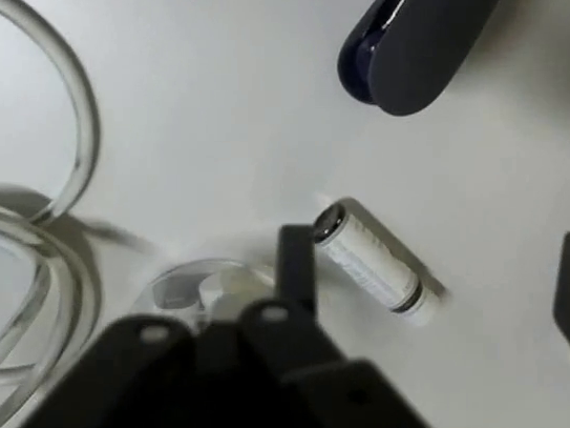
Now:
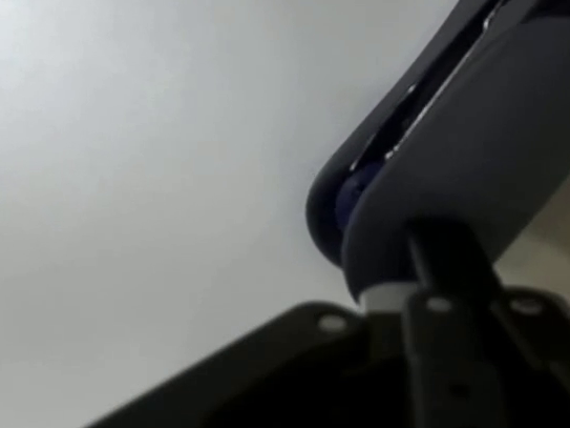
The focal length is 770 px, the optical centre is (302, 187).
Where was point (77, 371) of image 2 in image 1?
[204, 182]
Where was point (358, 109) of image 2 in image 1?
[365, 4]
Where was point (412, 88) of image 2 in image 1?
out of view
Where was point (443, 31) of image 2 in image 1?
out of view
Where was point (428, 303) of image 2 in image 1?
on the gripper
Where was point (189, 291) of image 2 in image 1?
[270, 125]
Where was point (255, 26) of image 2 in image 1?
out of view
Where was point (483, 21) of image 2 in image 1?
out of view
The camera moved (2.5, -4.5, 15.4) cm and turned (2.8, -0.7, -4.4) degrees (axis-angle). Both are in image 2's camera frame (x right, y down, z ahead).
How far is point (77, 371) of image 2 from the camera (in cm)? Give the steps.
Same point in image 1: (204, 182)
Lens distortion: small
Without the rotation = (204, 182) rotated by (-2.8, 0.7, 4.4) degrees = (213, 212)
Disparity in y = 212 - 371 = -159 px
Pixels from centre = 212 - 187 = 25 px
Depth = (focal length * move down - pixels from centre * move ahead) / disparity = (770 * (-4.5) - 25 * 15.4) / (-159) = (-3465 - 385) / (-159) = -3850 / (-159) = 24.2 cm
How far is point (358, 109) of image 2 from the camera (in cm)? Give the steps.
Same point in image 1: (365, 4)
Lens distortion: small
Without the rotation = (365, 4) rotated by (-2.8, 0.7, 4.4) degrees = (386, 49)
Disparity in y = 49 - 109 = -60 px
Pixels from centre = 49 - 187 = -138 px
Depth = (focal length * move down - pixels from centre * move ahead) / disparity = (770 * (-4.5) - (-138) * 15.4) / (-60) = (-3465 - (-2125.2)) / (-60) = -1339.8 / (-60) = 22.3 cm
